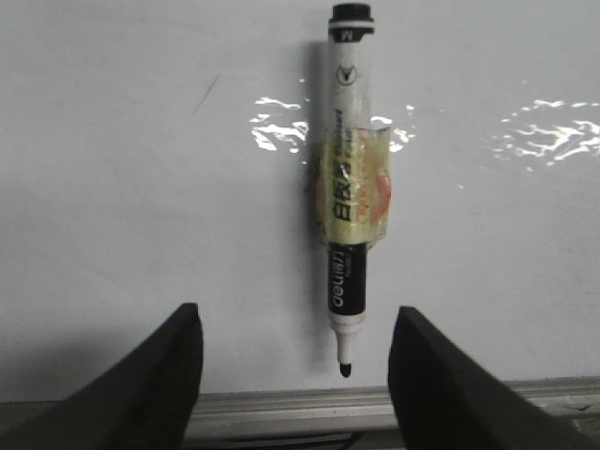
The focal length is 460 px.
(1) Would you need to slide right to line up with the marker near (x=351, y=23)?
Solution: yes
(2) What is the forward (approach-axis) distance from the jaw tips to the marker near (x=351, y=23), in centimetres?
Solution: 6.5 cm
